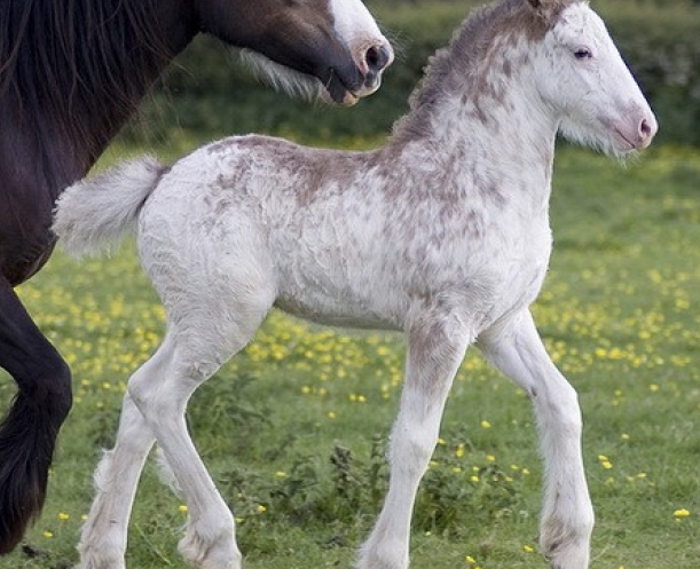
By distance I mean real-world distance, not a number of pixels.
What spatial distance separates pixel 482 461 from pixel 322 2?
16.4 feet

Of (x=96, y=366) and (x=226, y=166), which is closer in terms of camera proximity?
(x=226, y=166)

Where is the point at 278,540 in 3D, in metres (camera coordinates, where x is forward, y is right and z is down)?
(13.04, -0.29, 1.04)

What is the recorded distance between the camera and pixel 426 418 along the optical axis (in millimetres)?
10317

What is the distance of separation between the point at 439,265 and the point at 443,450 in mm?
4484

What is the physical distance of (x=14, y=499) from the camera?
11088 millimetres

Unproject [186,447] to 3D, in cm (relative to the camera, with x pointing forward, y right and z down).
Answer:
(1064, -54, 54)

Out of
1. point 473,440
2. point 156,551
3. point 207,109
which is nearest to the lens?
point 156,551

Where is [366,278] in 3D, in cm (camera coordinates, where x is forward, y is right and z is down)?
(1048, 5, -2)

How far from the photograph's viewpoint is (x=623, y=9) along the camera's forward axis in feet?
175

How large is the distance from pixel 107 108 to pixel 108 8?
14.4 inches

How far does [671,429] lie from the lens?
16.8m

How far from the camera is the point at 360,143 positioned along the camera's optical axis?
4630 cm

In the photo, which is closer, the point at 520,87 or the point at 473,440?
the point at 520,87

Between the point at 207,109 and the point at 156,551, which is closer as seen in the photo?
the point at 156,551

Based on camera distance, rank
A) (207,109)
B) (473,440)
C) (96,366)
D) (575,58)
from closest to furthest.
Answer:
(575,58) < (473,440) < (96,366) < (207,109)

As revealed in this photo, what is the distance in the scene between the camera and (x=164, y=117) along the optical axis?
40.6 ft

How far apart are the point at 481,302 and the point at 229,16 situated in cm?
175

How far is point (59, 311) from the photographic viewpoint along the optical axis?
23.8m

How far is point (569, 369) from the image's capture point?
789 inches

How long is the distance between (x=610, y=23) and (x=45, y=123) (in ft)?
133

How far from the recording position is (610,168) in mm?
40721

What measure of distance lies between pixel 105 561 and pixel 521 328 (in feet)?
5.32
